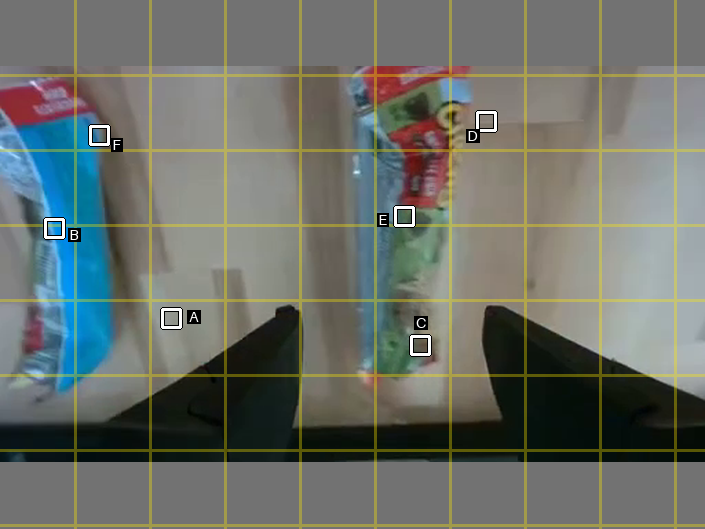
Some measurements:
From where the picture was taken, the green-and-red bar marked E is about 14.5 centimeters away.
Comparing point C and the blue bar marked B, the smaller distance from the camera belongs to the blue bar marked B.
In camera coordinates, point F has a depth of 15.2 centimeters.
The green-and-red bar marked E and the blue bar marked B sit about 11.2 centimeters from each other.
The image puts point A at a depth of 19.7 centimeters.
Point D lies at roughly 15.4 centimeters from the camera.
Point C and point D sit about 8.6 centimeters from each other.
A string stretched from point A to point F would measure 8.1 centimeters.
